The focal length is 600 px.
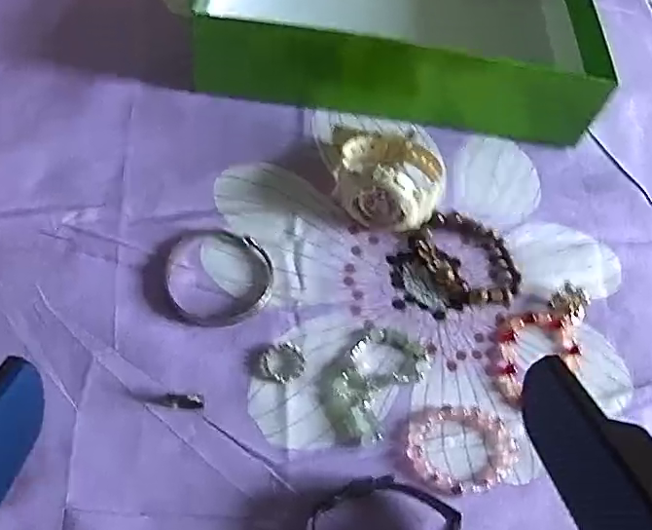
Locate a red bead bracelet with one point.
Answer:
[538,344]

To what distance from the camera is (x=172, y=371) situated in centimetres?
30.7

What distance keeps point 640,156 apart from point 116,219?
380mm

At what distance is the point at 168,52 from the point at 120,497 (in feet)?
0.973

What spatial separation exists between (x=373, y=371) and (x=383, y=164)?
13.4cm

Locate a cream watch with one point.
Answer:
(389, 178)

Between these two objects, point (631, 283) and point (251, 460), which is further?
point (631, 283)

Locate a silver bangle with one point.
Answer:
(220, 276)

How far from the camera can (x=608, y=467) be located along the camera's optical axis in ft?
0.285

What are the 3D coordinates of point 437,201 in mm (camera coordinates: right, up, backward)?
(67, 37, -353)

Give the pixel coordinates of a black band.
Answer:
(382, 526)

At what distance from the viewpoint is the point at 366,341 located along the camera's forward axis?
328 mm

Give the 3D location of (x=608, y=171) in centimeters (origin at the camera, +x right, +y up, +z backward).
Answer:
(20.8, 6.3, -40.1)

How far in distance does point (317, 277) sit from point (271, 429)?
9.0 cm

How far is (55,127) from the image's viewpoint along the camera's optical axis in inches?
14.11

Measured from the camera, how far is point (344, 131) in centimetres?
36.7

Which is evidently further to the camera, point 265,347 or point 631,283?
point 631,283

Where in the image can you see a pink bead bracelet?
(460, 448)

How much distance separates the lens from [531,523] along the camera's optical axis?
29.5cm

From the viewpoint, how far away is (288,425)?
30.4 cm

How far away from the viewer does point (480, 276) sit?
13.95 inches

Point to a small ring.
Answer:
(278, 360)

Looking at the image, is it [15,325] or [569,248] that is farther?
[569,248]
